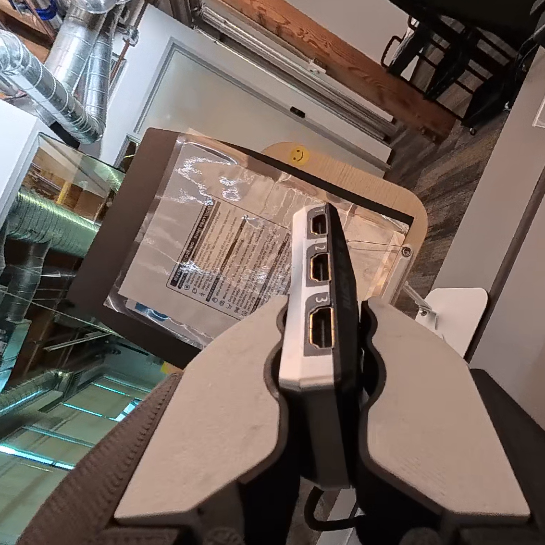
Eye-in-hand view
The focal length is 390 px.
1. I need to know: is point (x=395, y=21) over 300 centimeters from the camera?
Yes.
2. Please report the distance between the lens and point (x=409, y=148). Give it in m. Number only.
3.921
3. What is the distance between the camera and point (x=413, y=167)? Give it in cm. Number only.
347.4
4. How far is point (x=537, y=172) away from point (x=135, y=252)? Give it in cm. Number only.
53.8
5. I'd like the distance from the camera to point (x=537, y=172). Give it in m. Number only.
0.499
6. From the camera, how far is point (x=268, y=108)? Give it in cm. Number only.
429.7
